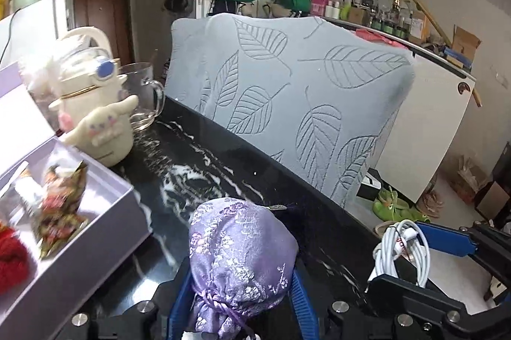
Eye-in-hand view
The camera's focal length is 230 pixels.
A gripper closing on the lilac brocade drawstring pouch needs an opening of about 0.05 m.
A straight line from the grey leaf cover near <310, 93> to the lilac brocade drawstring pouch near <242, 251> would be 0.35 m long.
